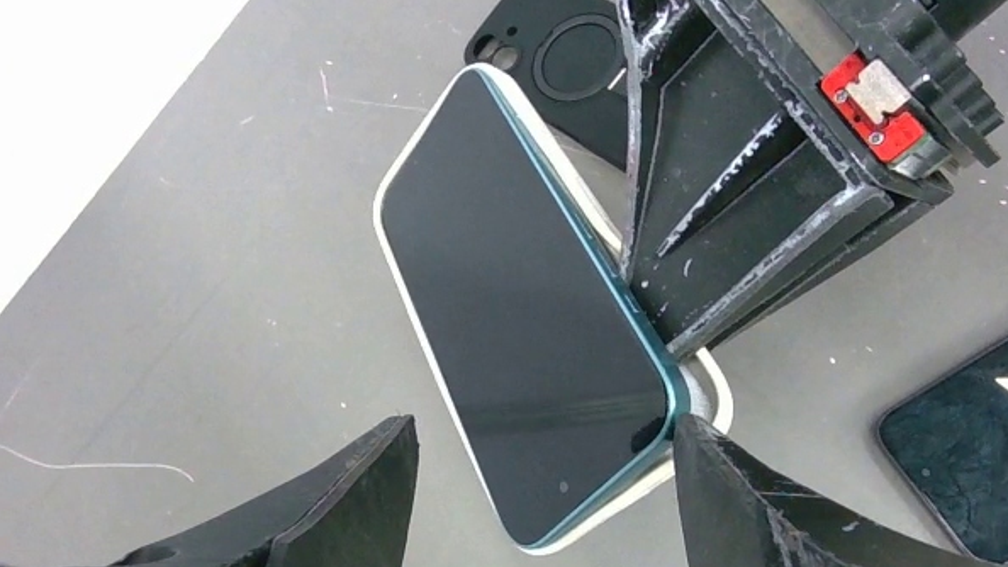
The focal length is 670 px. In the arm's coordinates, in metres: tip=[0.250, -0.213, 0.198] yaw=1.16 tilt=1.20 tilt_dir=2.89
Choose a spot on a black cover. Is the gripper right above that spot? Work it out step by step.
Black cover: pixel (560, 53)
Going straight down, the gripper lands at: (574, 445)
Offset right in the image ≈ -0.056 m
Offset up in the image ≈ 0.248 m
Image right, in the arm's axes = (cos(yaw), sin(yaw)) = (cos(1.16), sin(1.16)) = (0.399, 0.917)
Image up, in the arm's axes = (-sin(yaw), cos(yaw)) = (-0.917, 0.399)
Move = offset right × image right + offset up × image up = -0.056 × (0.399, 0.917) + 0.248 × (-0.917, 0.399) = (-0.250, 0.048) m
New position = tip + move = (0.250, -0.213) + (-0.250, 0.048) = (0.000, -0.165) m
Distance to move = √((-0.250)² + 0.048²) = 0.255 m
Lined up (within 0.02 m)? 0.255 ≥ 0.02, so no
